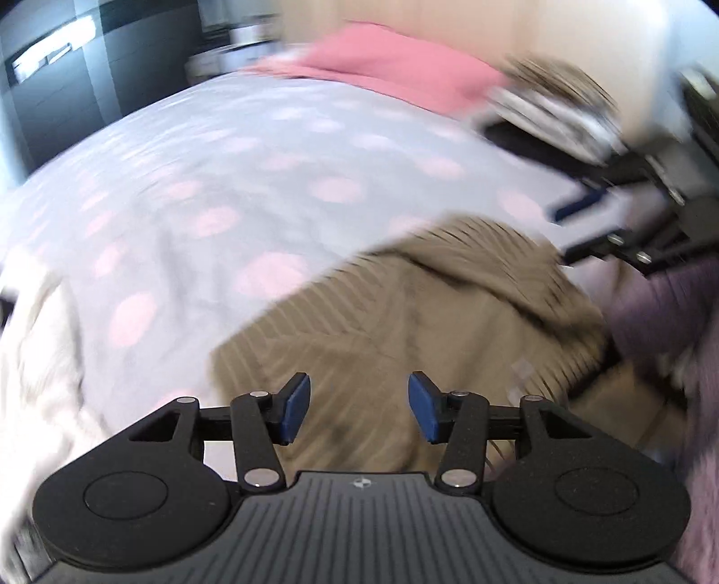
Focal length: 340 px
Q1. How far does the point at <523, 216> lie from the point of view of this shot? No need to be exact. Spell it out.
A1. Forty-four centimetres.

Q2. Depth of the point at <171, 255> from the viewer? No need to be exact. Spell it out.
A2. Thirty-nine centimetres.

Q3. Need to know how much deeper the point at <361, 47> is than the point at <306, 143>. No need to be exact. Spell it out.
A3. Thirty-one centimetres.

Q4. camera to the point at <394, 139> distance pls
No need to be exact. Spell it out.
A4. Sixty centimetres.

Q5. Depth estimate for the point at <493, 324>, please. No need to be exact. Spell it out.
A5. Twenty-seven centimetres.

